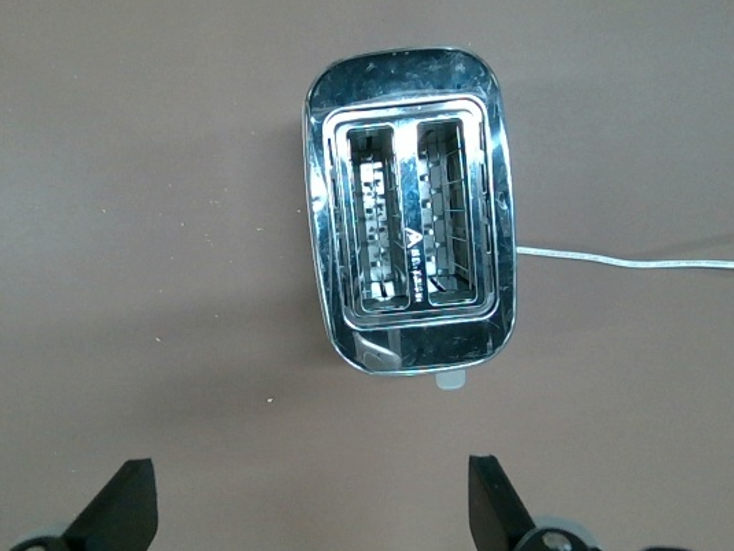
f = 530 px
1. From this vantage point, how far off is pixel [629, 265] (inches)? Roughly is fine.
23in.
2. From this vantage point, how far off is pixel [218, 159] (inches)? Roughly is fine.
23in.
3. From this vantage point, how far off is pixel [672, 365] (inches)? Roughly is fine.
24in.
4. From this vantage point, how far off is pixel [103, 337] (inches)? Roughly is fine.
24in.
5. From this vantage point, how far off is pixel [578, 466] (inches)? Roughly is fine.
24in.
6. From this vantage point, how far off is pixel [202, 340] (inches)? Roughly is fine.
24in.
